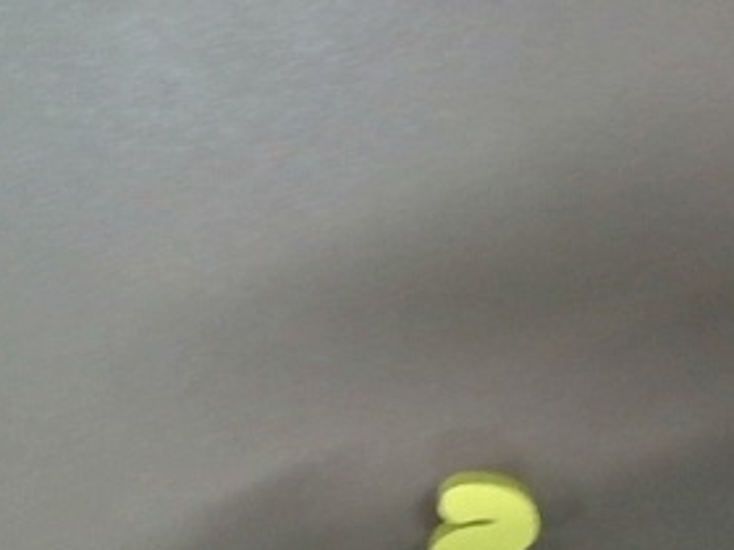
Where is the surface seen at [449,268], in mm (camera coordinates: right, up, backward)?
(17, 1, -205)

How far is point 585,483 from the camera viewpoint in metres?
0.21

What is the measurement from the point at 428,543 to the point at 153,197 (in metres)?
0.09

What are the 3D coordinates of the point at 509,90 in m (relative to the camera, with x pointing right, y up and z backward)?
(0.028, 0.037, -0.198)

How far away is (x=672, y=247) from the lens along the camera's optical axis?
0.658ft

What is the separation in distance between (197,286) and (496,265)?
0.197 feet

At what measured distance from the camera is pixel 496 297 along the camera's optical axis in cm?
20.5

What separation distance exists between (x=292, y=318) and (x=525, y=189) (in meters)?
0.05

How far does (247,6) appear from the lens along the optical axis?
200mm

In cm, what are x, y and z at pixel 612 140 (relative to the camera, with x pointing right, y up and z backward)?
(4.9, 2.7, -19.8)

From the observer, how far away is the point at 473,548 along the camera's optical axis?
20.6 cm

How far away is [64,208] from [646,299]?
11.8 centimetres

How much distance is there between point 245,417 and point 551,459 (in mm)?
63

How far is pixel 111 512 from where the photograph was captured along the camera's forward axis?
0.22 meters

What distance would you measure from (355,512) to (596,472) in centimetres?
5.0

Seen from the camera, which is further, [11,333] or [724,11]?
[11,333]

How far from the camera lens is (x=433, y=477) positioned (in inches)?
8.33

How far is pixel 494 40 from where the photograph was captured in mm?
197

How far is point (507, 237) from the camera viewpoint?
0.665ft
